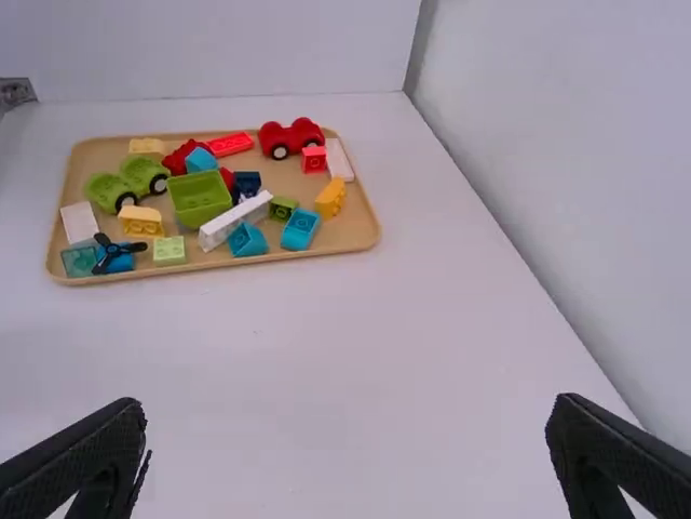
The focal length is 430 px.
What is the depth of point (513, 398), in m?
0.42
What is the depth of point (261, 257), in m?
0.48
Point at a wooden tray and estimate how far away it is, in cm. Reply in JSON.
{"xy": [353, 231], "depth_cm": 54.2}
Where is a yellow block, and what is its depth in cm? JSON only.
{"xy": [329, 200], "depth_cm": 53.0}
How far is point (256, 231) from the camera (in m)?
0.49
